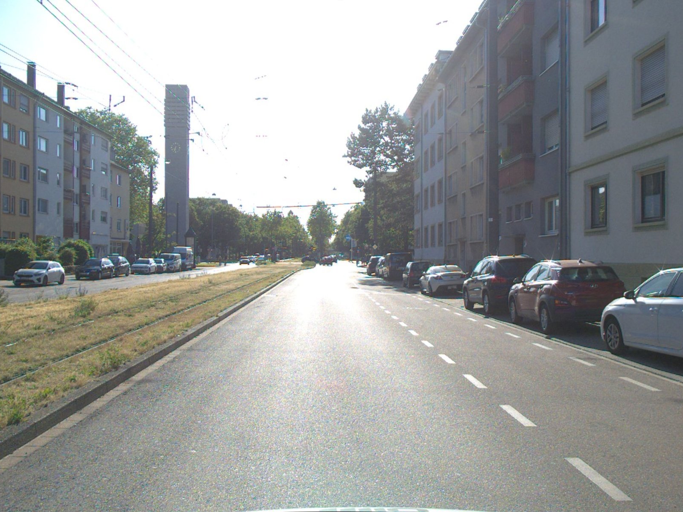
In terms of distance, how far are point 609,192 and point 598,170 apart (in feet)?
4.02

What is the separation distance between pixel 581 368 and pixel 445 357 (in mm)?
2177

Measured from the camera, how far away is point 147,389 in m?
8.62

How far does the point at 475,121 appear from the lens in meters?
40.9

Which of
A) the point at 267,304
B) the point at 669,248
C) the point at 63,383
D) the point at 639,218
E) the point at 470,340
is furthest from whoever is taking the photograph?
the point at 267,304

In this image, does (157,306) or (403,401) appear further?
(157,306)

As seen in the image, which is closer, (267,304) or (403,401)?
(403,401)

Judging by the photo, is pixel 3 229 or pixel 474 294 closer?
pixel 474 294

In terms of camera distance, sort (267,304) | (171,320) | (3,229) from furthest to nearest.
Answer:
(3,229)
(267,304)
(171,320)

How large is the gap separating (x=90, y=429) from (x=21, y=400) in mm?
1089

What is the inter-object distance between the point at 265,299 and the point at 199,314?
29.3ft

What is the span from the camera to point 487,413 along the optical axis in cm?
727

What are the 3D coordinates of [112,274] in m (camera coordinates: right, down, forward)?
(-18.22, 1.44, 54.78)

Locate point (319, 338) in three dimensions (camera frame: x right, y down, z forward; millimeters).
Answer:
(-471, 1649, 14466)

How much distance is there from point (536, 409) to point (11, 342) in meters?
9.13

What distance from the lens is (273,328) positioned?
16.5m

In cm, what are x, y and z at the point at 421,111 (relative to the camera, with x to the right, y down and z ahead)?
(713, -1228, 6153)

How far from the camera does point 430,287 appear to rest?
31456 mm

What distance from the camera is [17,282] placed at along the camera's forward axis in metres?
40.8

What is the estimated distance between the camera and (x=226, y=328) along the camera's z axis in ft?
53.6

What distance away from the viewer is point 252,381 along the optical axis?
924 centimetres

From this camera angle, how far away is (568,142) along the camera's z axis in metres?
25.2

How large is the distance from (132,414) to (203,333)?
23.9 ft
